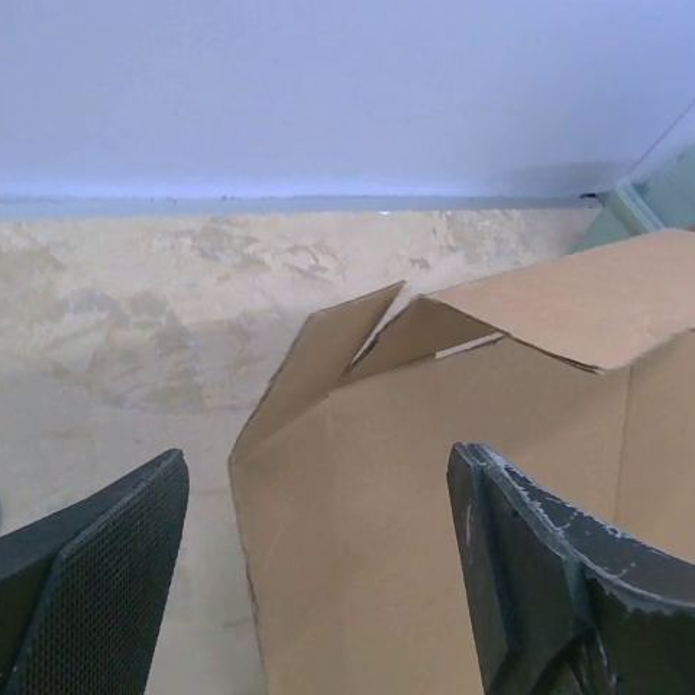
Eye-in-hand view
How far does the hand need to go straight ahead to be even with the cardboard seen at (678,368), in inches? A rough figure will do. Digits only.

7

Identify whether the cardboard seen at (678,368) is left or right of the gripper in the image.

right

